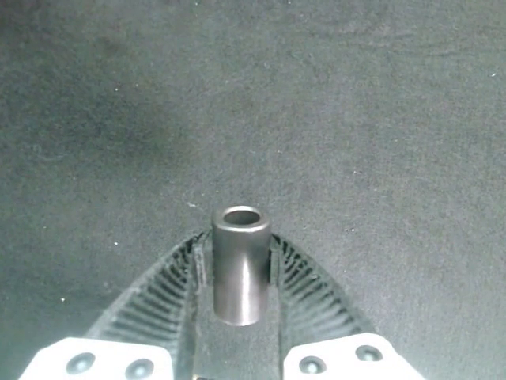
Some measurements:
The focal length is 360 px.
Input: Would you mind estimating how wide the sleeve @ (239,272) is?
Output: The sleeve @ (239,272) measures 2.0 cm across.
Input: Which of the two, the bare desk @ (371,112) or the sleeve @ (239,272), is further from the camera?
Output: Between the bare desk @ (371,112) and the sleeve @ (239,272), the greater distance from the camera belongs to the bare desk.
Input: I'd like the real length of the sleeve @ (239,272), please.
Output: In real life, the sleeve @ (239,272) is about 4.3 cm long.
